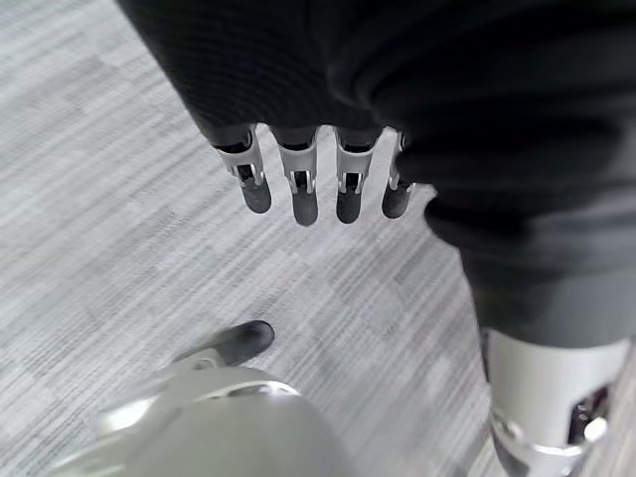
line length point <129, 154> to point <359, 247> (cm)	47.2
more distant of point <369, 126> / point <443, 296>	point <443, 296>
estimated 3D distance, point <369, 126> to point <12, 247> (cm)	67.7
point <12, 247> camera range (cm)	51.2
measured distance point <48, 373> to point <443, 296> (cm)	70.4
